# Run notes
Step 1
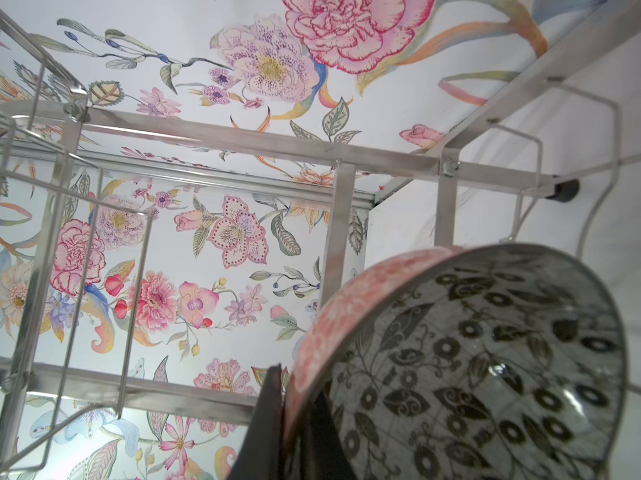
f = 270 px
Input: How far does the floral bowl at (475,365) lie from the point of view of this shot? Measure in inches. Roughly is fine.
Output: 5 inches
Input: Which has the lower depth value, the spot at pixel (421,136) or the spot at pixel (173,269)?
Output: The spot at pixel (421,136)
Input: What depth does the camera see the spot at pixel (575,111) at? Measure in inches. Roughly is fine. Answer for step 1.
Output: 8 inches
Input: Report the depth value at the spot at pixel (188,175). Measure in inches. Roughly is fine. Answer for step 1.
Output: 24 inches
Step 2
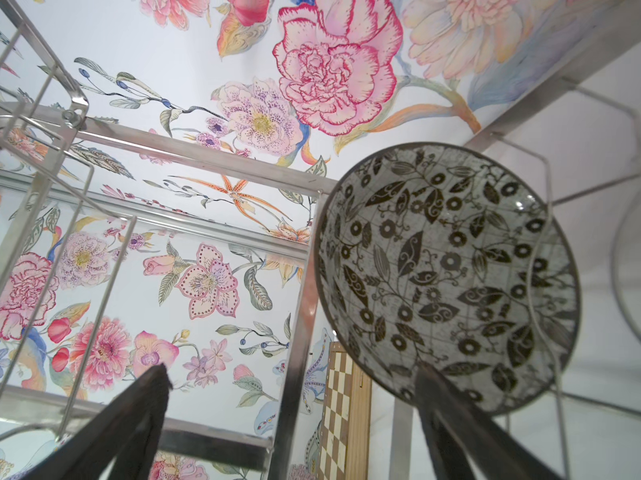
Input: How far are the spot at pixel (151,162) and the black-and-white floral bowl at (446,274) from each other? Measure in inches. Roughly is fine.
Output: 20 inches
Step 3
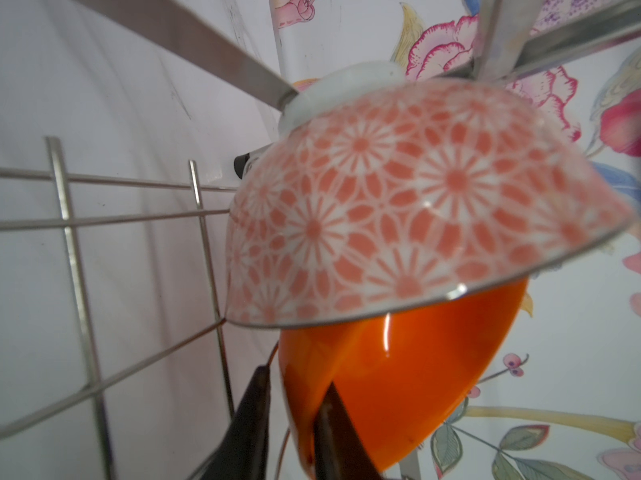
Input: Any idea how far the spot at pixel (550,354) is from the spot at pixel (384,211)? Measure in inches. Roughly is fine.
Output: 12 inches
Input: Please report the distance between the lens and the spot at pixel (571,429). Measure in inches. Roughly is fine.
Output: 10 inches
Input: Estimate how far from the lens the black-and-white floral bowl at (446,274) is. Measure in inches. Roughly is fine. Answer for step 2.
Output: 7 inches
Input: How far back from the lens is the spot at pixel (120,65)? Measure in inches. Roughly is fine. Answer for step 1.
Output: 12 inches
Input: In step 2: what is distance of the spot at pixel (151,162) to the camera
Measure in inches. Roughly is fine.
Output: 18 inches
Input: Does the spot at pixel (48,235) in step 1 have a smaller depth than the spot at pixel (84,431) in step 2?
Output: No
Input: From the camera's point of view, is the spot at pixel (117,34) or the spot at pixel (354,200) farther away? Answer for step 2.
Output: The spot at pixel (117,34)
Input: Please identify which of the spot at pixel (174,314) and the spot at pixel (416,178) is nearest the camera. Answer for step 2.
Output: The spot at pixel (416,178)
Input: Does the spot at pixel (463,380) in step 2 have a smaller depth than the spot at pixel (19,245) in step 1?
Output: Yes
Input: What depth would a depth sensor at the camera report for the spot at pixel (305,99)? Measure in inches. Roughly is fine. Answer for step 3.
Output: 3 inches
